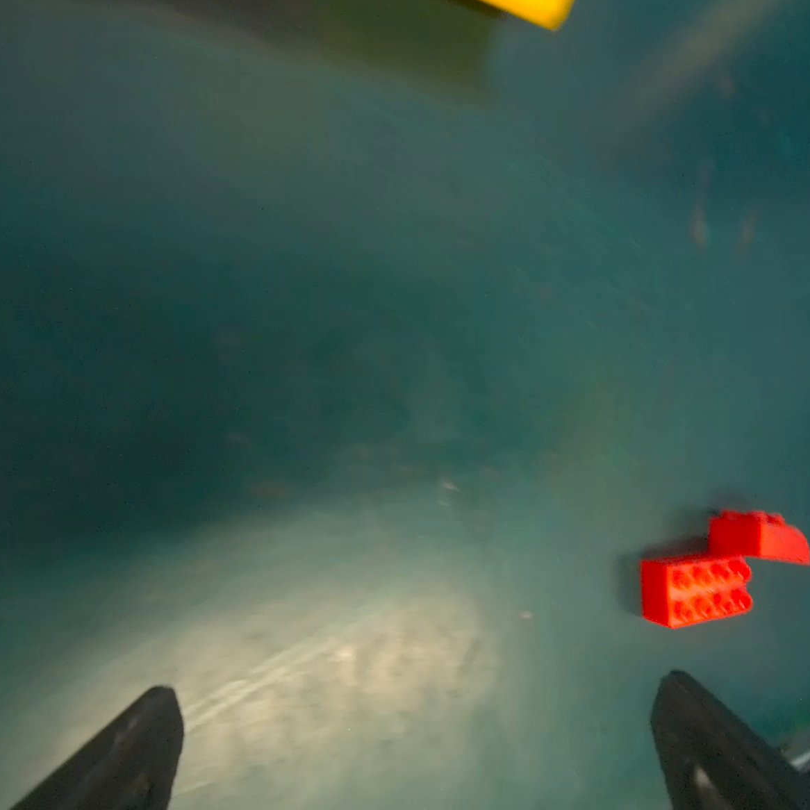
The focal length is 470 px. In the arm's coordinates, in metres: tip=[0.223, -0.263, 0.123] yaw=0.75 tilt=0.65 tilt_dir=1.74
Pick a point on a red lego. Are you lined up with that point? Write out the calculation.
Red lego: at (693, 588)
Where the gripper would land if it went straight down: (303, 556)
Offset right in the image ≈ 0.217 m
Offset up in the image ≈ -0.033 m
Image right, in the arm's axes = (cos(yaw), sin(yaw)) = (cos(0.75), sin(0.75)) = (0.732, 0.682)
Image up, in the arm's axes = (-sin(yaw), cos(yaw)) = (-0.682, 0.732)
Move = offset right × image right + offset up × image up = 0.217 × (0.732, 0.682) + (-0.033) × (-0.682, 0.732) = (0.181, 0.124) m
Goal = tip + move = (0.223, -0.263) + (0.181, 0.124) = (0.404, -0.139) m
Length of the move = √(0.181² + 0.124²) = 0.219 m
Lined up (within 0.02 m)? 0.219 ≥ 0.02, so no
